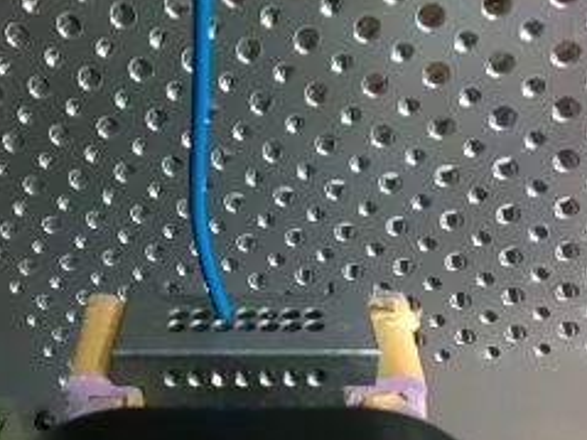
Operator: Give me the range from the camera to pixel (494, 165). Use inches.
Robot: Close to 10.8 inches.
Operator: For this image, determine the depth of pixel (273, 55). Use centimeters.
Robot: Maybe 25.3 centimeters.
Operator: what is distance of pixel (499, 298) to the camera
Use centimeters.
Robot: About 30.5 centimeters.
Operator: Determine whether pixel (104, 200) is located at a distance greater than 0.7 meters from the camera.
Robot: no
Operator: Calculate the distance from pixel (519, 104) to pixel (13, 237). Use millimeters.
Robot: Approximately 208 millimeters.
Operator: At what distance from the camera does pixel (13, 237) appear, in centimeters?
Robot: Depth: 30.9 centimeters.
